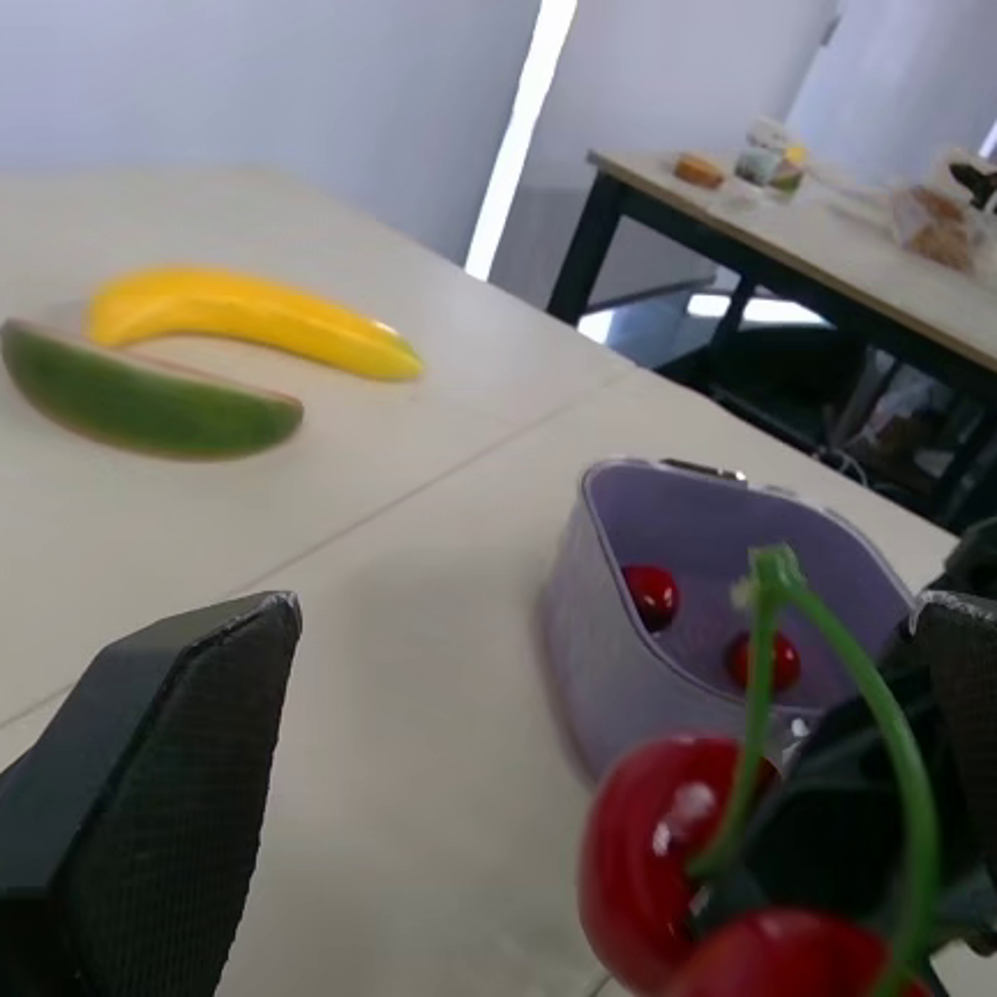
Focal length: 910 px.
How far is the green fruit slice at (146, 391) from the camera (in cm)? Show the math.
Physical span: about 4.2 cm
Edges: (131, 447), (155, 360)
Span in pixels = sqrt((155 - 131)^2 + (447 - 360)^2) = 90 px
Distance from the camera = focal length * physical span / span in pixels = 910 * 4.2 / 90 = 42.5 cm
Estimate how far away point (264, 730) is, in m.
0.09
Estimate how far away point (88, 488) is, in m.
0.38
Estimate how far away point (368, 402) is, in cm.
51.8
